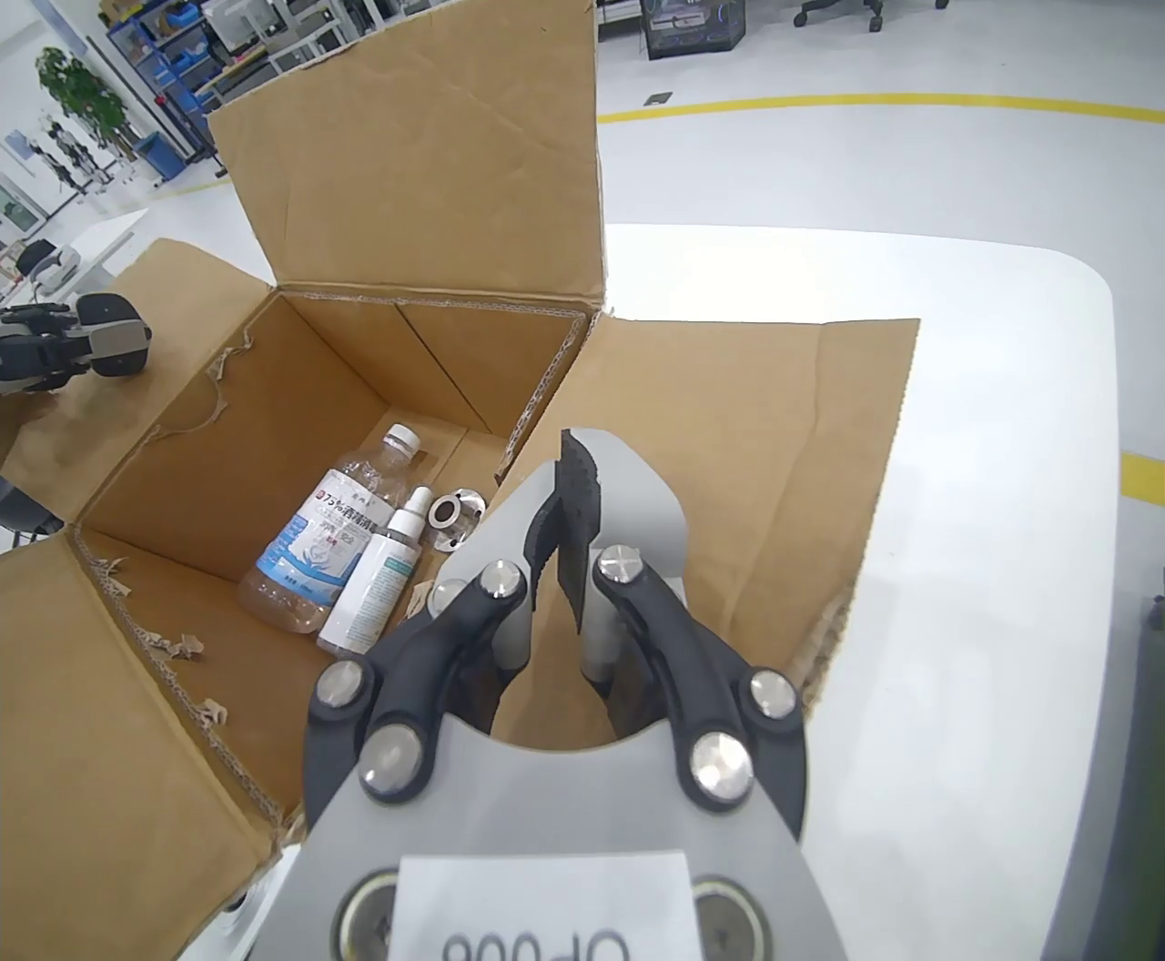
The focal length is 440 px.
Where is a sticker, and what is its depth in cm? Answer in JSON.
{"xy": [313, 555], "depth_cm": 31.9}
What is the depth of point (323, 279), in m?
0.312
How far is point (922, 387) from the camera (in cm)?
29.3
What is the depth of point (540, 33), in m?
0.148
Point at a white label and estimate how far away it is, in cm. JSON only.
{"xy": [604, 905], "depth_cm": 4.5}
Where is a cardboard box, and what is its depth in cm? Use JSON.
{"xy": [419, 178], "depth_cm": 21.4}
